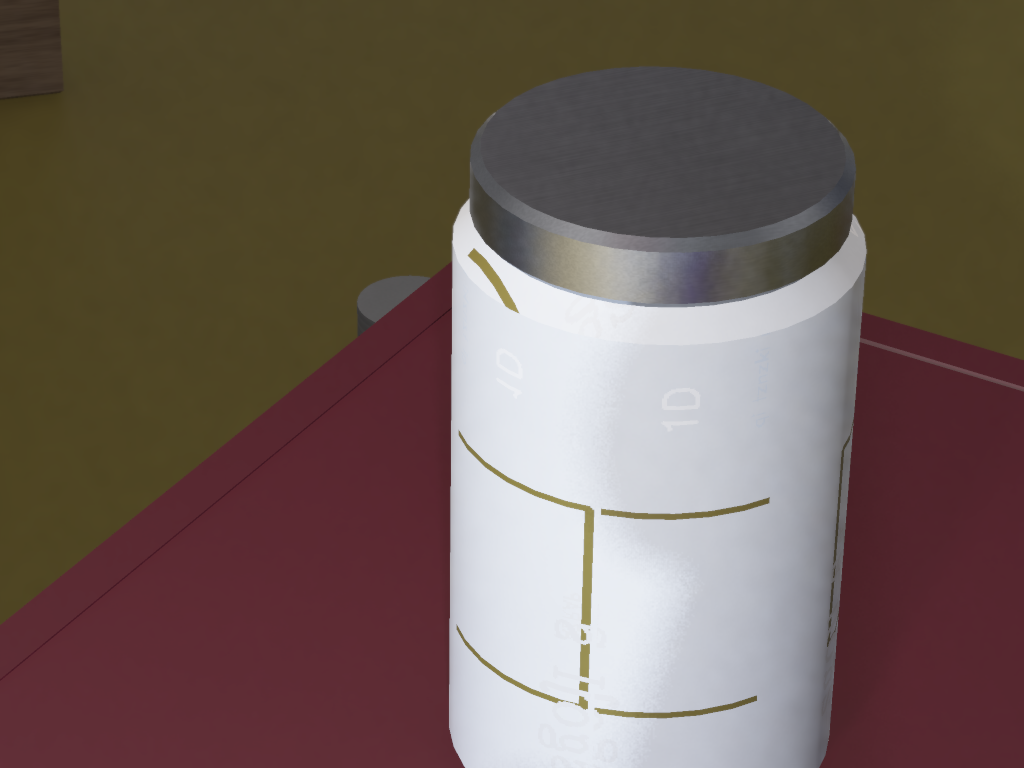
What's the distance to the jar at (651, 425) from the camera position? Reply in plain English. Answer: Roughly 0.678 meters from the viewpoint.
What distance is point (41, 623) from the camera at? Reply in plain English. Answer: Close to 0.801 meters.
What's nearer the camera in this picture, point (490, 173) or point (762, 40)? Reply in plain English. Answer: Point (490, 173) is in front.
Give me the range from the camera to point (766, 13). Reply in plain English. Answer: It's 3.690 meters away.
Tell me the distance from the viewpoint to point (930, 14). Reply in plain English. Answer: Maybe 3.694 meters.
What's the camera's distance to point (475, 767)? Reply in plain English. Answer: 0.745 meters or so.
